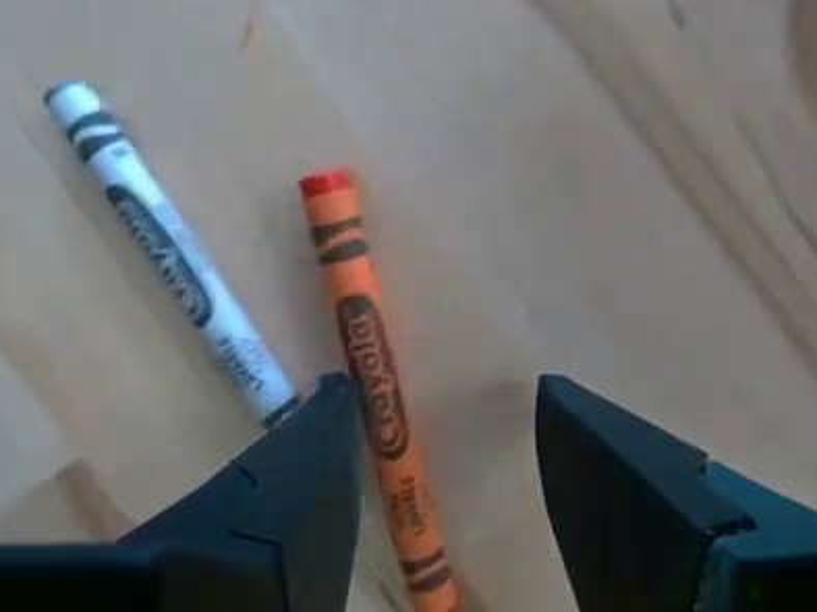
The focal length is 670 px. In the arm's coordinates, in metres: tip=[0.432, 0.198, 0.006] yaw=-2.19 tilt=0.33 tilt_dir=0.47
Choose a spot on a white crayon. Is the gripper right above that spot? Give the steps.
White crayon: at (144, 206)
Going straight down, the gripper lands at: (469, 384)
Offset right in the picture ≈ -0.057 m
Offset up in the picture ≈ 0.030 m
Picture right, in the arm's axes = (cos(yaw), sin(yaw)) = (cos(-2.19), sin(-2.19)) = (-0.580, -0.814)
Picture up, in the arm's axes = (-sin(yaw), cos(yaw)) = (0.814, -0.580)
Move = offset right * picture right + offset up * picture up = -0.057 * (-0.580, -0.814) + 0.030 * (0.814, -0.580) = (0.057, 0.029) m
New position = tip + move = (0.432, 0.198) + (0.057, 0.029) = (0.489, 0.227) m
Length of the move = sqrt(0.057^2 + 0.029^2) = 0.064 m
Lined up (within 0.02 m)? 0.064 >= 0.02, so no
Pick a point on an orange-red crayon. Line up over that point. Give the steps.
Orange-red crayon: at (332, 206)
Going straight down, the gripper lands at: (469, 384)
Offset right in the picture ≈ -0.022 m
Offset up in the picture ≈ 0.031 m
Picture right, in the arm's axes = (cos(yaw), sin(yaw)) = (cos(-2.19), sin(-2.19)) = (-0.580, -0.814)
Picture up, in the arm's axes = (-sin(yaw), cos(yaw)) = (0.814, -0.580)
Move = offset right * picture right + offset up * picture up = -0.022 * (-0.580, -0.814) + 0.031 * (0.814, -0.580) = (0.038, 0.000) m
New position = tip + move = (0.432, 0.198) + (0.038, 0.000) = (0.470, 0.198) m
Length of the move = sqrt(0.038^2 + 0.000^2) = 0.038 m
Lined up before the move (within 0.02 m)? 0.038 >= 0.02, so no
